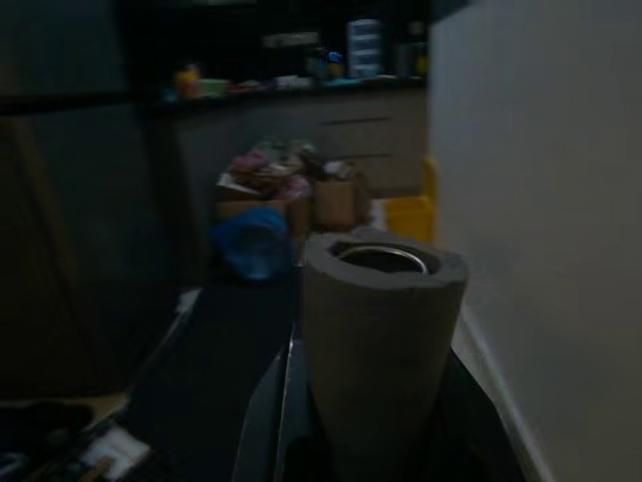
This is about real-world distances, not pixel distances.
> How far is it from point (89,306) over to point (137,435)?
37.4 cm
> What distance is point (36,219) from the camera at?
101.7 cm
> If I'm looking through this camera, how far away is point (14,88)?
93.8 cm
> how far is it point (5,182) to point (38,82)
25.7 cm
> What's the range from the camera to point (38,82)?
99.7 cm
